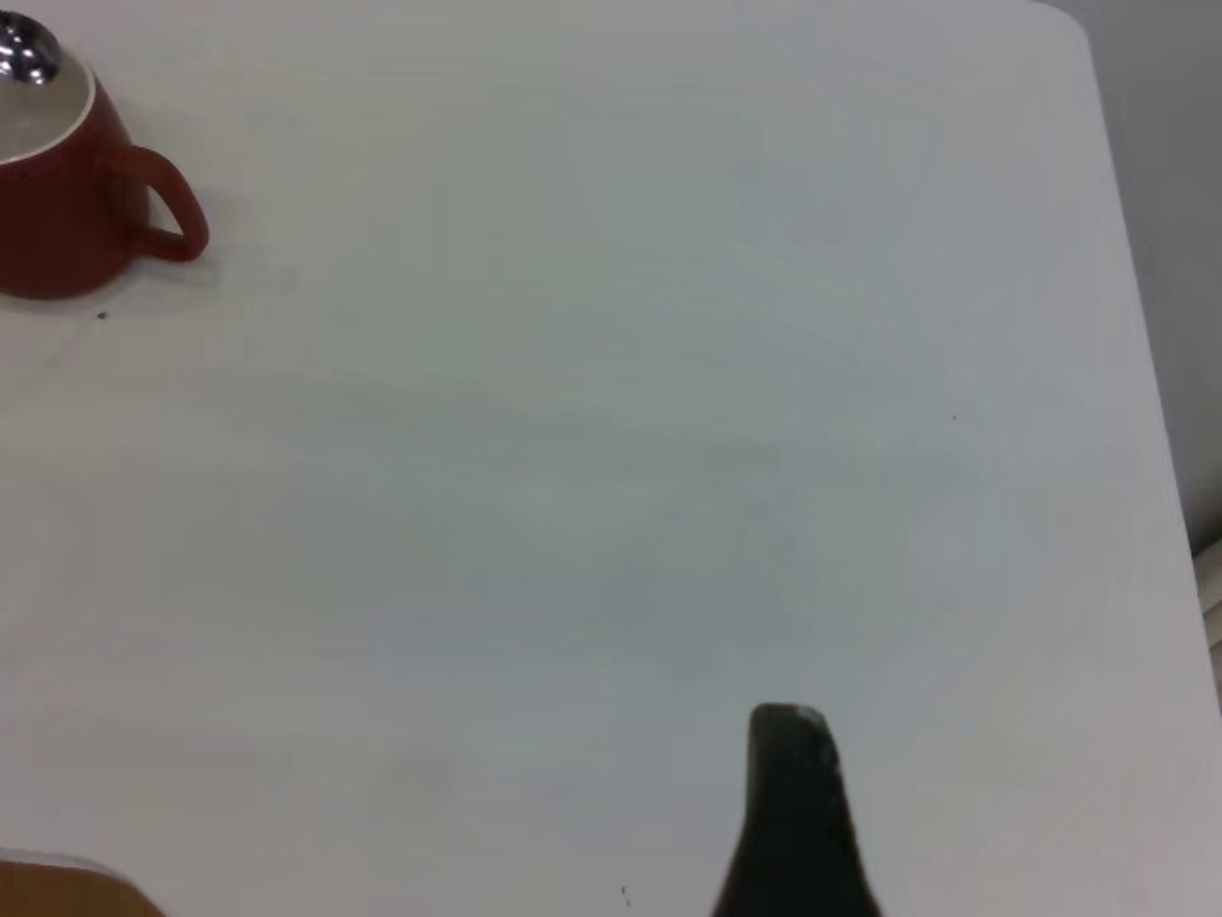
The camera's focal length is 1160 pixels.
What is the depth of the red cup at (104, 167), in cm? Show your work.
Actual size ≈ 8.9 cm
Endpoints: (104, 90), (104, 283)
Size in the image = 283 - 90 = 193 px
Depth = focal length × actual size / size in the image = 1160 × 8.9 / 193 = 53.5 cm
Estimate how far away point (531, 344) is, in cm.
56.9
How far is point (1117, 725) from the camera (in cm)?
50.3
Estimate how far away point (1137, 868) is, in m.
0.47
